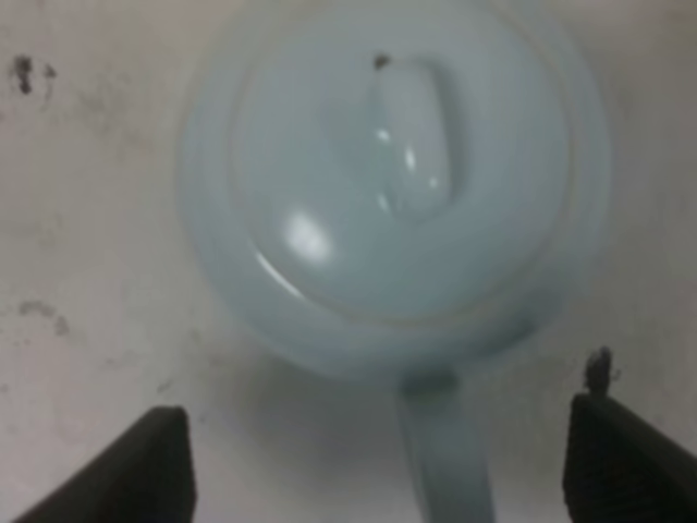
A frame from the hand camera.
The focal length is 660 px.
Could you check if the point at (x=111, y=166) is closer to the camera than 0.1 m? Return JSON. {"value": false}
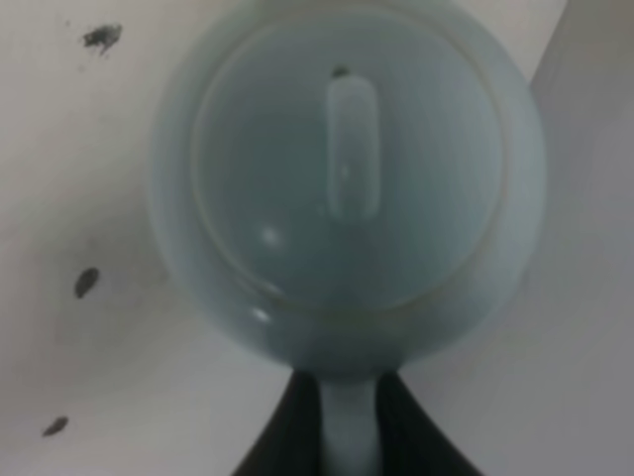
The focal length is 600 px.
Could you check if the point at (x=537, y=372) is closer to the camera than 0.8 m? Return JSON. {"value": true}
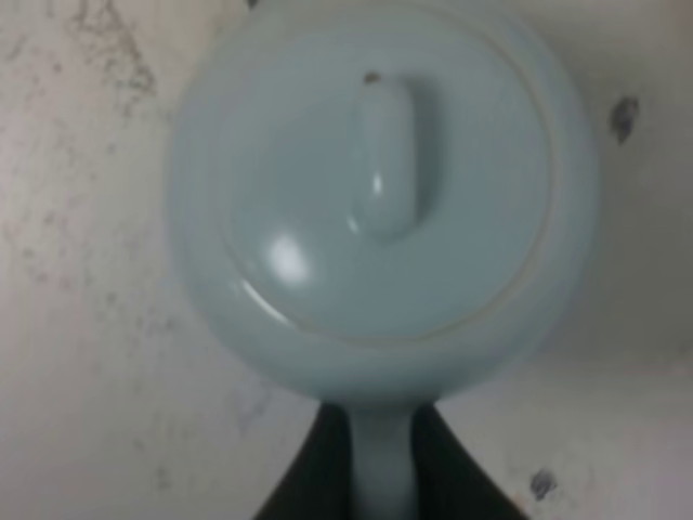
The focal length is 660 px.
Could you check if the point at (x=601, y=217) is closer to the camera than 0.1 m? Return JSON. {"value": false}
